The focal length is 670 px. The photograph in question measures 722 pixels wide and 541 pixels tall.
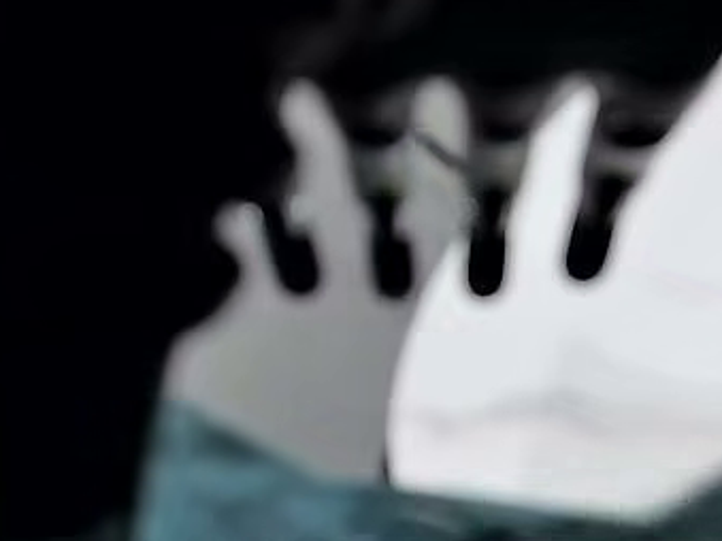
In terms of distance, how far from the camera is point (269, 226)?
14.0 centimetres

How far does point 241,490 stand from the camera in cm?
14.4

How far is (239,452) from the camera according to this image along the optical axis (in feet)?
0.53

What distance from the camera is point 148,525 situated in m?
0.14

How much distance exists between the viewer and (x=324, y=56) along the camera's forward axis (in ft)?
0.21

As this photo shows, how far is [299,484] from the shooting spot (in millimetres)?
145

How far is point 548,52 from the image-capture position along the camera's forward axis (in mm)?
74

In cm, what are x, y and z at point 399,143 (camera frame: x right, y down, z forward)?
(0.6, -1.9, 10.8)

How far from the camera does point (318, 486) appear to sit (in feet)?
0.47

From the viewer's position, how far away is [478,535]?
0.376 ft

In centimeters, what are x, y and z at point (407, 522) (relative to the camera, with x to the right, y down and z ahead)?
(0.9, 4.9, 12.6)
